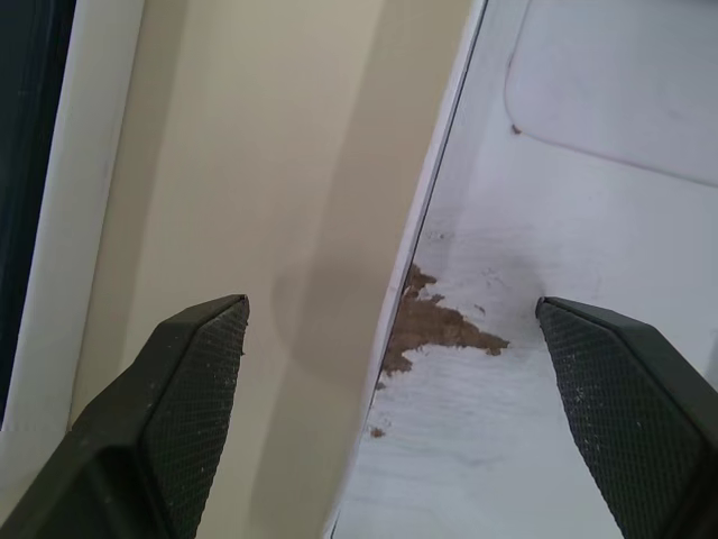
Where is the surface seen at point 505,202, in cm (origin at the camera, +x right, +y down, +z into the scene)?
(3.6, -1.6, 10.6)

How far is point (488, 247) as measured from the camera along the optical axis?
0.349 feet

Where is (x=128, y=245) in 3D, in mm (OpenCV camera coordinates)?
(-61, -6, 119)

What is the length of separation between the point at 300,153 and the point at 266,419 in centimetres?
7.3

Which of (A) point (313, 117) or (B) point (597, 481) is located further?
(A) point (313, 117)

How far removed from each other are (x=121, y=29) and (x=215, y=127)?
3.0 cm

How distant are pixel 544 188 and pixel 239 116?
79mm

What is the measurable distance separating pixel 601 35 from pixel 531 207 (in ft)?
0.143

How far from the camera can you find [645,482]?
6.5 centimetres

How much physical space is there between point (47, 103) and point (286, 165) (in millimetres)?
57

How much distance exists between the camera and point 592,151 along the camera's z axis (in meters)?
0.105

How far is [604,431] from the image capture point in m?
0.076

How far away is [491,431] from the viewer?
4.33 inches

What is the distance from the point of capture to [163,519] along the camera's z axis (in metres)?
0.061

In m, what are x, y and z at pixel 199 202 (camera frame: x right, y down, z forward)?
(-0.041, -0.018, 0.119)

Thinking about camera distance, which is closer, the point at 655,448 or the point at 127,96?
the point at 655,448

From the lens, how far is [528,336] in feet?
0.353

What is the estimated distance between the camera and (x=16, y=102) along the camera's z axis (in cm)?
10.2

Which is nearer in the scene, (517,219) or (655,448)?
(655,448)

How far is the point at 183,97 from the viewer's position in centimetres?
11.6
